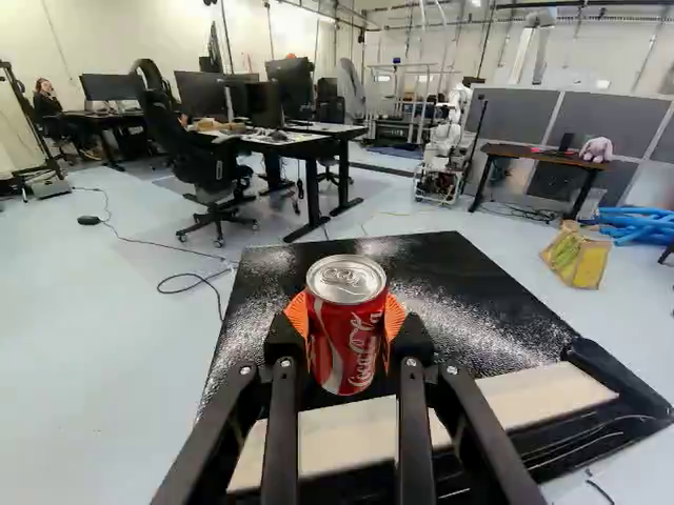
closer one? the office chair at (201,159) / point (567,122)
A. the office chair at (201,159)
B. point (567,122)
A. the office chair at (201,159)
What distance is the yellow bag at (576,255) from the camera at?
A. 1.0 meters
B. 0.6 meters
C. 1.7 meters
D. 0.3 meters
C. 1.7 meters
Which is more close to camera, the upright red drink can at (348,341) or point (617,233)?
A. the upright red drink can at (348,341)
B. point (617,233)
A. the upright red drink can at (348,341)
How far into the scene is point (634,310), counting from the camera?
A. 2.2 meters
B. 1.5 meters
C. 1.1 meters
B. 1.5 meters
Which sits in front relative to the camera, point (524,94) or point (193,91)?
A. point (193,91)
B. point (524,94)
A. point (193,91)
